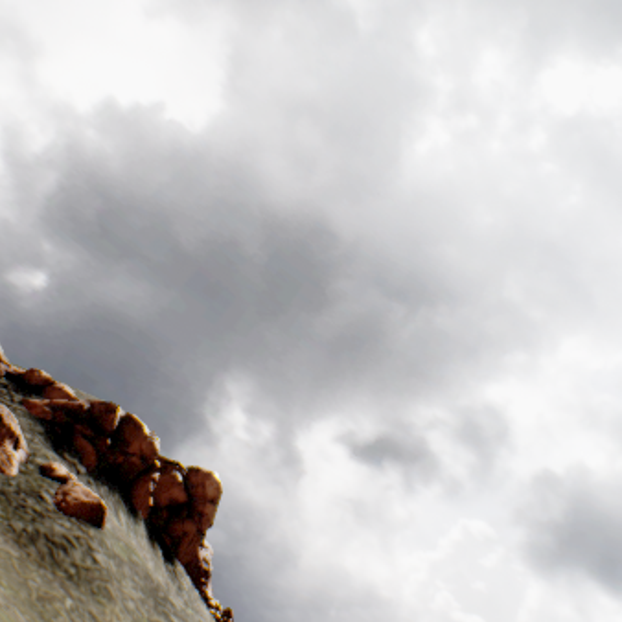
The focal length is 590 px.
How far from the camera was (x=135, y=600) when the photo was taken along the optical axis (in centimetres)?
3272

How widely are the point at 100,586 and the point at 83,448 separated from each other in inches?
560

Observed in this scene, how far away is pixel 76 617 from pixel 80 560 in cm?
484

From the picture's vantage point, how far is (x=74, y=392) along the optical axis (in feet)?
171

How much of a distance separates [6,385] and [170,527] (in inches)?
689

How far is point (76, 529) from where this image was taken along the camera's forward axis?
3353cm

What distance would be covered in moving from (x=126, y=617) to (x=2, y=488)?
891cm

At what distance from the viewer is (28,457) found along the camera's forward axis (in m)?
37.8

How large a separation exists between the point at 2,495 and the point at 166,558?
65.3 feet

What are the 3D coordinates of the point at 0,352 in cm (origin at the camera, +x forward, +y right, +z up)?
(4945, -2278, -233)

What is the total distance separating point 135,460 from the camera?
4664 centimetres

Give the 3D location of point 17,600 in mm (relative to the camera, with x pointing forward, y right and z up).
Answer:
(24144, -9810, -9609)

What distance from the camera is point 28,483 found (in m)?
35.2

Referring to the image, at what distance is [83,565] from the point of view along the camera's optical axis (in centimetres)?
3159

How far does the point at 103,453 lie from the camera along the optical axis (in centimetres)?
4524

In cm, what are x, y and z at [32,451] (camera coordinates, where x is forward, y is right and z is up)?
(3868, -1562, -750)

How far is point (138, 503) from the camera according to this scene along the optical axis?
153ft

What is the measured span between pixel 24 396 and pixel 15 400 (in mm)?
1440
